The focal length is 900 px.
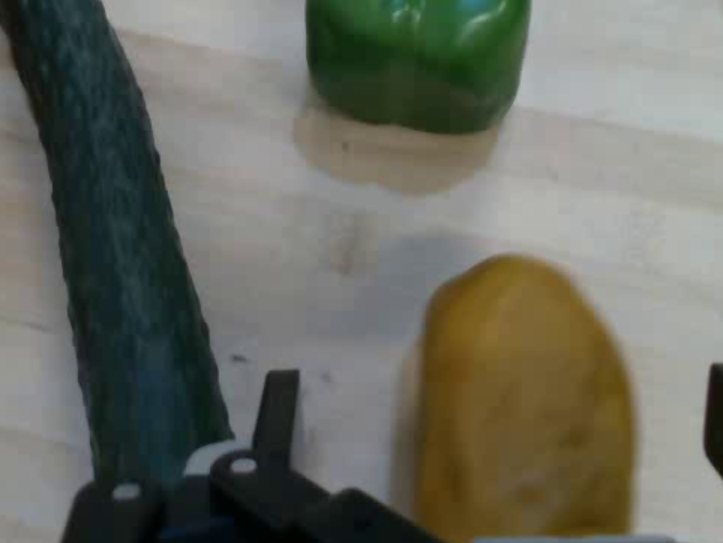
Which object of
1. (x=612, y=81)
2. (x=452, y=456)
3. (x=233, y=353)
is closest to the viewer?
(x=452, y=456)

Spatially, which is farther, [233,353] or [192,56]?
[192,56]

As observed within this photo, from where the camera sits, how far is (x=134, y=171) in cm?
26.6

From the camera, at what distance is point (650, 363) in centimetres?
27.0

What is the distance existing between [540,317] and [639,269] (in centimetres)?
6.5

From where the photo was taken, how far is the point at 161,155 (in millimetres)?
302

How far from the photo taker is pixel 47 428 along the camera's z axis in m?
0.272

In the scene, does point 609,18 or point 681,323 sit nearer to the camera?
point 681,323

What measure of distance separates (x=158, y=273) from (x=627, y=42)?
17.5 cm

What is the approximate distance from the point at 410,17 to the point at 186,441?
123 millimetres

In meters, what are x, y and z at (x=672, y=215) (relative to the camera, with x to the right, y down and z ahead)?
(0.096, -0.018, 0.285)

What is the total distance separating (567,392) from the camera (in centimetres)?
22.2

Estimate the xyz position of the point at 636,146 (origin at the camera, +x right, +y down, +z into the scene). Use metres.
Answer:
(0.088, -0.040, 0.294)

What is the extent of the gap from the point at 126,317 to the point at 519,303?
0.341ft

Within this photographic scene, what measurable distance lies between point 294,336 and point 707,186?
137mm

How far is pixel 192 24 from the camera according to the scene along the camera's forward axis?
0.320 m

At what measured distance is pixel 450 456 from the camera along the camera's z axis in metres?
0.219

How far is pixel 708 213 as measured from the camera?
0.285m

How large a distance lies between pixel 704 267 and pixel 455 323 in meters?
0.095

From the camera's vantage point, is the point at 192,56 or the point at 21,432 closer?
the point at 21,432

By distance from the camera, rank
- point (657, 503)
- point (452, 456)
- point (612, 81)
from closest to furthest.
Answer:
point (452, 456)
point (657, 503)
point (612, 81)

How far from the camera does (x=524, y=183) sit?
0.292m

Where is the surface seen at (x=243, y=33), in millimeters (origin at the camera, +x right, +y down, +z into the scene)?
(-42, -84, 317)
